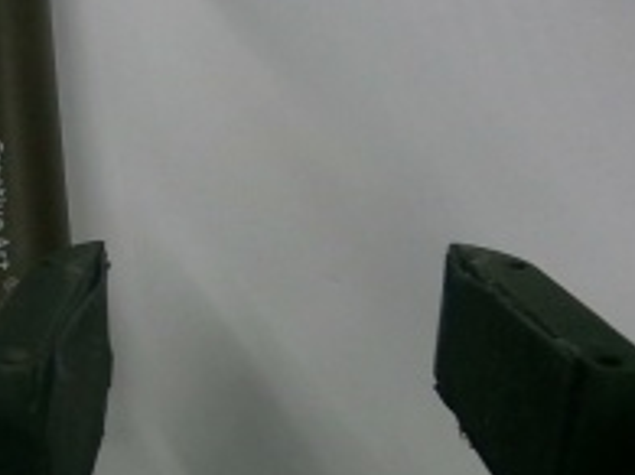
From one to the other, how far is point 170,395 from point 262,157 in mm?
53

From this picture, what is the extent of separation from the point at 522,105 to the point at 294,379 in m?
0.082

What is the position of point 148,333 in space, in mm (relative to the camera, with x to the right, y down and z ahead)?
(-33, 19, 134)

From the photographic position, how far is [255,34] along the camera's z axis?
0.160 metres

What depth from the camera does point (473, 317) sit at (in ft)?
0.308

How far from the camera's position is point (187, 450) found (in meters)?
0.129

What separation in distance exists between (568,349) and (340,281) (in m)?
0.073

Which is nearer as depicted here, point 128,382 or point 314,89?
point 128,382

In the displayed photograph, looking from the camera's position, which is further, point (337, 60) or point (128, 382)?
point (337, 60)

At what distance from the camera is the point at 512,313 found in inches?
3.36

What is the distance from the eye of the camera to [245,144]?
0.151 metres

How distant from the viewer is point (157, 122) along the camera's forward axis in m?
0.148

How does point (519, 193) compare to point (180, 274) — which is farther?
point (519, 193)

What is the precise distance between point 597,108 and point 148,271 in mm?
108

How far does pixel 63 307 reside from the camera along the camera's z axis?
7.8 centimetres

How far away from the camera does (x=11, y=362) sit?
0.065 m

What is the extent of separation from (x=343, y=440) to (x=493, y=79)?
88mm

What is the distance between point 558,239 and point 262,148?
0.217 ft

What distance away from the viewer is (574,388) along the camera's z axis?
0.075m

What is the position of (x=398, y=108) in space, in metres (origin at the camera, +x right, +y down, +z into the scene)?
(0.017, -0.028, 0.161)

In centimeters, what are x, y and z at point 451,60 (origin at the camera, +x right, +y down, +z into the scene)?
(3.0, -4.0, 16.8)
